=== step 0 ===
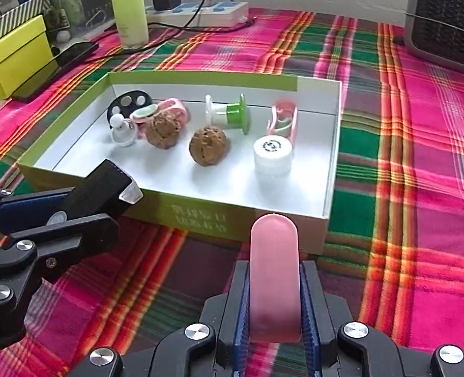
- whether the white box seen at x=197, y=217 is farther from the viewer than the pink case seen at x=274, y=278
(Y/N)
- Y
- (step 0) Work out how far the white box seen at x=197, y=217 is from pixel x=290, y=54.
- 274 millimetres
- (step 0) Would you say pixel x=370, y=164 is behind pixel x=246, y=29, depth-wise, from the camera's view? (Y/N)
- N
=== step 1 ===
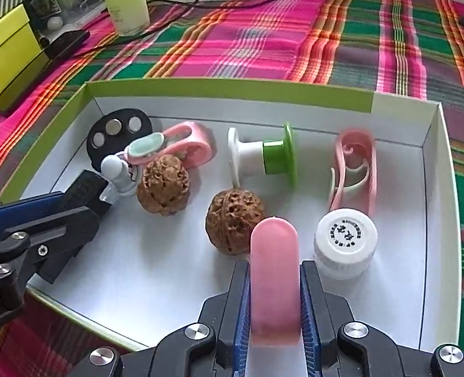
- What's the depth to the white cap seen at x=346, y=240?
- 119 millimetres
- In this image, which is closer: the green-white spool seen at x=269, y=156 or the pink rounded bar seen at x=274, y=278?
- the pink rounded bar
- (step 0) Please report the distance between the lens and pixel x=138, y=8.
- 404 millimetres
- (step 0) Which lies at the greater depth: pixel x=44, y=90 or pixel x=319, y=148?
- pixel x=44, y=90
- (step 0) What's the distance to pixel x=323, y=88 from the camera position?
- 245 millimetres
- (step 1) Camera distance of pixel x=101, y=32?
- 383 millimetres
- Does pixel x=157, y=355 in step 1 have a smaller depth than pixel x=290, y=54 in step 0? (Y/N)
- Y
